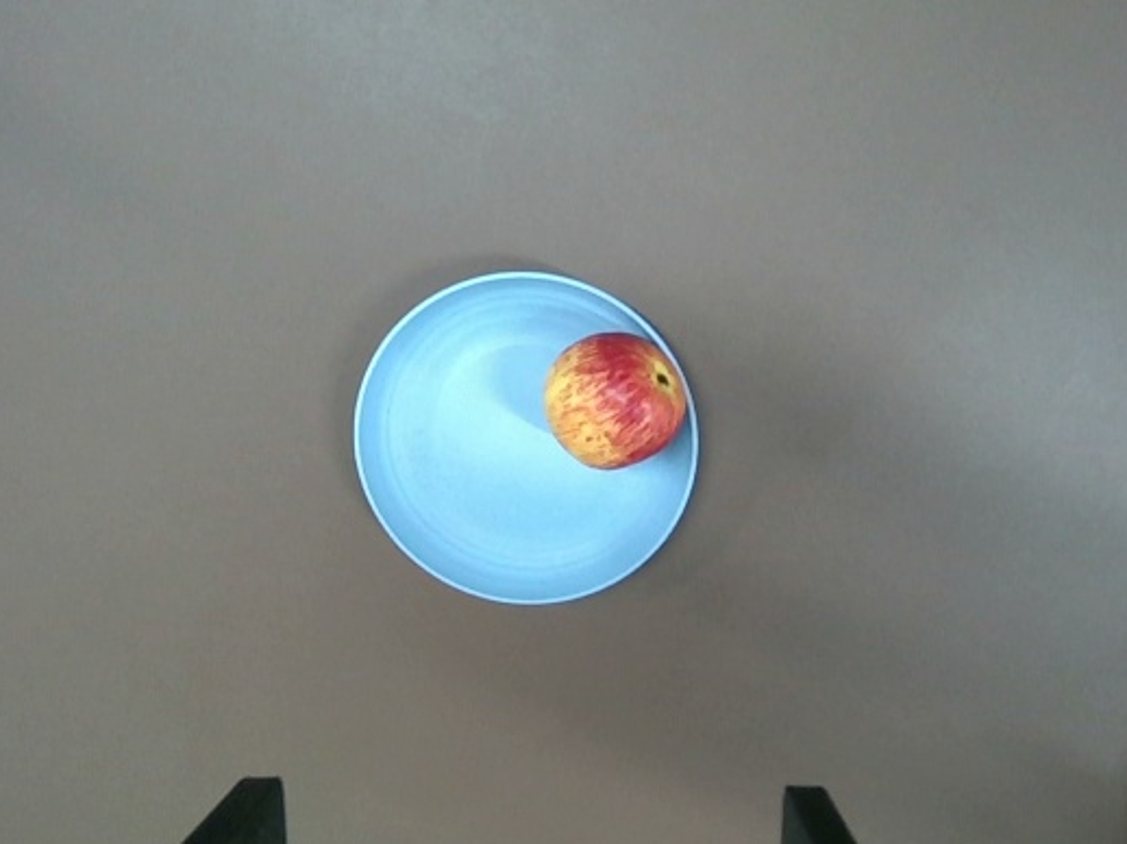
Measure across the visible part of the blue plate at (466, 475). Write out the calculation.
Real size ~ 19.9 cm
Edges: (526, 272), (526, 603)
Size in the image = 603 - 272 = 331 px
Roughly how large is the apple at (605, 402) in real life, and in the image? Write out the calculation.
Real size ~ 7.3 cm
Edges: (552, 429), (675, 368)
Size in the image = sqrt((675 - 552)**2 + (429 - 368)**2) = 137 px
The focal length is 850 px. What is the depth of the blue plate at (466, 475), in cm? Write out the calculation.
Distance = focal length * real size / size in the image = 850 * 19.9 / 331 = 51.1 cm
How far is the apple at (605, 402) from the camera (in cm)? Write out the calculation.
Distance = focal length * real size / size in the image = 850 * 7.3 / 137 = 45.3 cm
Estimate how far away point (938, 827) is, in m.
0.608
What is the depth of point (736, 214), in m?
0.467
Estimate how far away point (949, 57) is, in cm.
43.8
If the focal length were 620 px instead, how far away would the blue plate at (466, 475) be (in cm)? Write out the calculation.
Distance = focal length * real size / size in the image = 620 * 19.9 / 331 = 37.3 cm
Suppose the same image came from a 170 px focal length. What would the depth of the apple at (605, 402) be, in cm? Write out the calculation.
Distance = focal length * real size / size in the image = 170 * 7.3 / 137 = 9.1 cm
